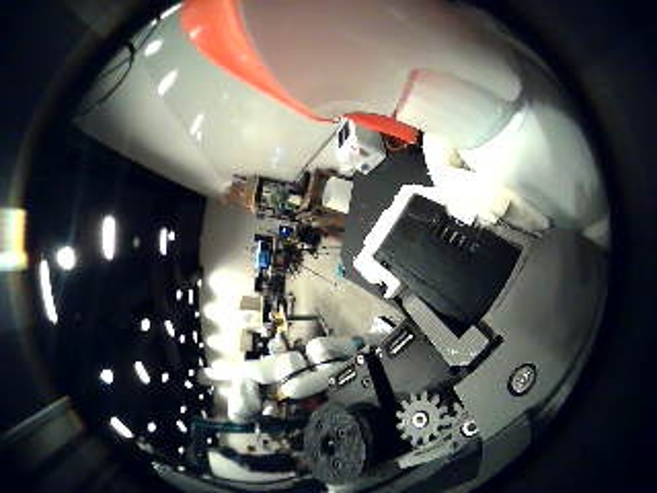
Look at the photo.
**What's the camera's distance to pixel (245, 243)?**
5.39 metres

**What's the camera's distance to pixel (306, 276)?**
3.70 metres

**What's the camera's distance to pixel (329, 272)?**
2.71 metres

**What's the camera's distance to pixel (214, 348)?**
4.58 metres

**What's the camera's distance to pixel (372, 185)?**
0.71 metres

